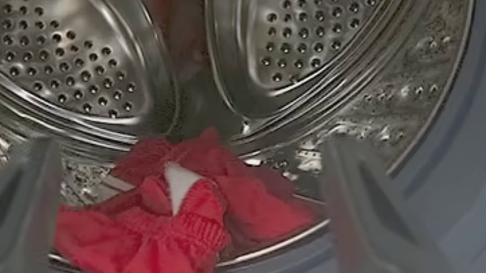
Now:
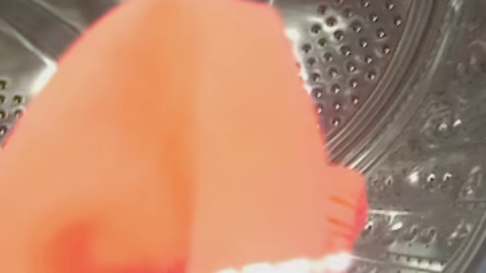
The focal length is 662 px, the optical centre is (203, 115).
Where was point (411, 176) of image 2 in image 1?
[402, 90]
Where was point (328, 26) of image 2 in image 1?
out of view
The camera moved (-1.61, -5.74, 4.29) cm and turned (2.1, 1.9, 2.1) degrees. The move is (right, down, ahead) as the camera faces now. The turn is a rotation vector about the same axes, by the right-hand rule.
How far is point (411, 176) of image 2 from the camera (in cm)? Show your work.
In image 1: (402, 90)
Lens distortion: small
Corrected for the turn = (402, 90) rotated by (-2.1, -1.9, -2.1) degrees = (378, 108)
Disparity in y = 108 - 176 = -68 px
Pixels from centre = 108 - 115 = -7 px
Depth = (focal length * move down - pixels from centre * move ahead) / disparity = (662 * (-5.74) - (-7) * 4.29) / (-68) = (-3799.88 - (-30.03)) / (-68) = -3769.85 / (-68) = 55.4 cm
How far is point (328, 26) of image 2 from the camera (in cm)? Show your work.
In image 1: out of view, so can't triangulate
Depth ≈ 59.0 cm
